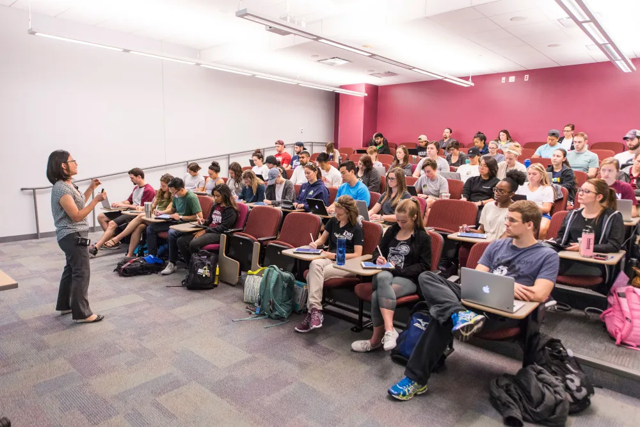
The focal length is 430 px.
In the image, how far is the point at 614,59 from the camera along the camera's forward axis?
7.14 meters

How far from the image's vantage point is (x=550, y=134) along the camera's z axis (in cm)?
736

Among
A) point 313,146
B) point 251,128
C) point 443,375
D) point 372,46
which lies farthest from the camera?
point 313,146

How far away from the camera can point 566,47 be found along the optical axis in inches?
305

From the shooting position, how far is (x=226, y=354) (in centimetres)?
315

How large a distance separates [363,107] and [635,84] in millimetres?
6335

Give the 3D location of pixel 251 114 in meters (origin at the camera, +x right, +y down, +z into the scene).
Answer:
(-1.69, -2.46, 10.60)

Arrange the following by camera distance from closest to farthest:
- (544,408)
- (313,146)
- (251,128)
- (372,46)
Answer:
(544,408)
(372,46)
(251,128)
(313,146)

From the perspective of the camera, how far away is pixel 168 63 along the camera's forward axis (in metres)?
8.70

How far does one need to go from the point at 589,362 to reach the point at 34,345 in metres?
3.95

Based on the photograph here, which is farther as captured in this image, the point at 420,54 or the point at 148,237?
the point at 420,54

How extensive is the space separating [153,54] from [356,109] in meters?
6.80

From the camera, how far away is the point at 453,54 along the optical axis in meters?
8.32

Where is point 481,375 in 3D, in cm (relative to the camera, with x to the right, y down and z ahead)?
(109, 109, 287)

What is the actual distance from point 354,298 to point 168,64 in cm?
690

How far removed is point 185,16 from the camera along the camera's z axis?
6.80m

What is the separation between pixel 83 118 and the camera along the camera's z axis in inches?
297

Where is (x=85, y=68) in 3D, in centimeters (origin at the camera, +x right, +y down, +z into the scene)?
(-411, -254, 748)

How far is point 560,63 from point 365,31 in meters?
5.11

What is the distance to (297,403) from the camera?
2.55m

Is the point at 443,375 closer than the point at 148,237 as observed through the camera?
Yes

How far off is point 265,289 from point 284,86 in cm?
871
